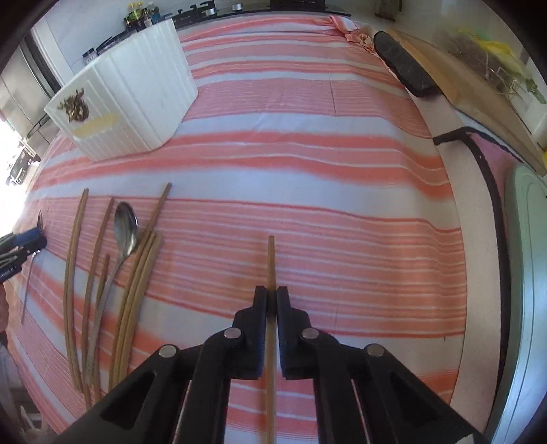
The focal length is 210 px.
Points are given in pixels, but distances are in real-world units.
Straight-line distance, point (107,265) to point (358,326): 20.5 cm.
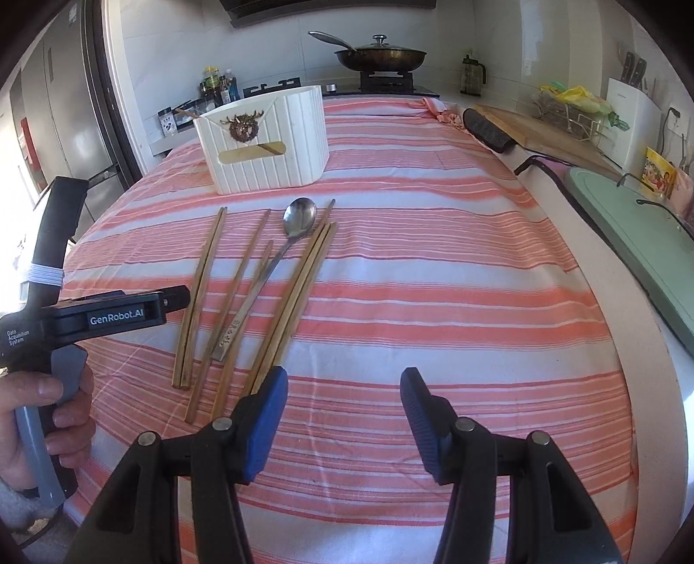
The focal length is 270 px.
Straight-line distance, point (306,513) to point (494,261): 22.8 cm.
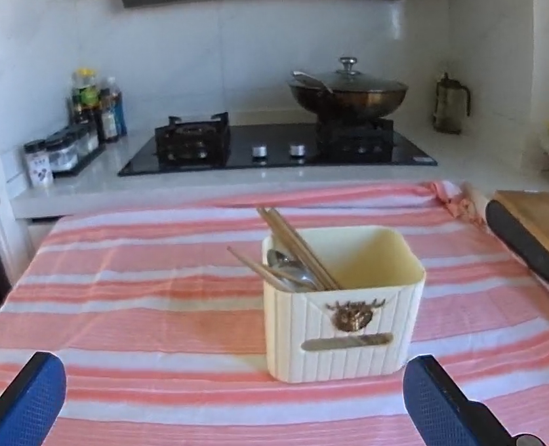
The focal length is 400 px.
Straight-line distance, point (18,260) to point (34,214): 12.4 cm.
